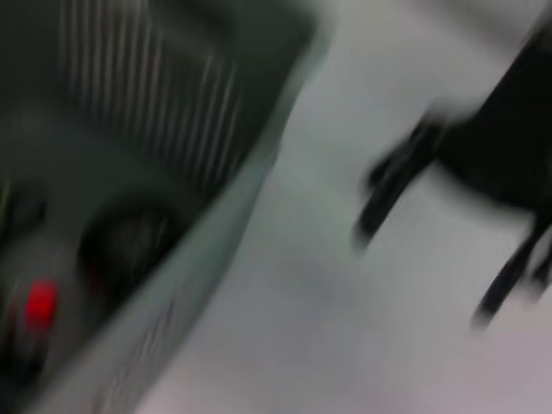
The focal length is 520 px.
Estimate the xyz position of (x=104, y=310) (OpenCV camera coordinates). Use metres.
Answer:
(-0.109, 0.066, 0.348)

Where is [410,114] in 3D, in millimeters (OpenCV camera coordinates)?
(146, -100, 548)

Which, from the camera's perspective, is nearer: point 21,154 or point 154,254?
point 154,254

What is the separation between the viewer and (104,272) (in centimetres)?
34.3

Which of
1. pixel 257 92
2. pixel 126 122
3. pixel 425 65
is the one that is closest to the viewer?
pixel 257 92

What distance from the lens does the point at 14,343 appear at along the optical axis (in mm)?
318

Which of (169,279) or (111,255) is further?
(111,255)

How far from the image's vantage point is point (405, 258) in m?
0.441

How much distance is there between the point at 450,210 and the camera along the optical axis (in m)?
0.485

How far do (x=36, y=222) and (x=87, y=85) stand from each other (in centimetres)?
12.7

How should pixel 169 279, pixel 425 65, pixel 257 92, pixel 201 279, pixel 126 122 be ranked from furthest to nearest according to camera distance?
pixel 425 65 → pixel 126 122 → pixel 257 92 → pixel 201 279 → pixel 169 279

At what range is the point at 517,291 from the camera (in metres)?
0.452

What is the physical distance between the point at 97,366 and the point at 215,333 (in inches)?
7.38

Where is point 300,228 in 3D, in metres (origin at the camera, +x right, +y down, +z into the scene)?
(0.025, 0.016, 0.432)

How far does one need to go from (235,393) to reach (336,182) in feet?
0.683

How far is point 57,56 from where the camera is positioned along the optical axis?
1.395 feet

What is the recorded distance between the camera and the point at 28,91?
0.438 meters

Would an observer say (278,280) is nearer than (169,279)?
No

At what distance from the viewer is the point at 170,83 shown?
0.399m

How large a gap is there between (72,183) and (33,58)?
0.112m

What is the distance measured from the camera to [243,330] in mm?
371

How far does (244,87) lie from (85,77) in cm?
14.9

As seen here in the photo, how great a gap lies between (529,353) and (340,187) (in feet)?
0.658
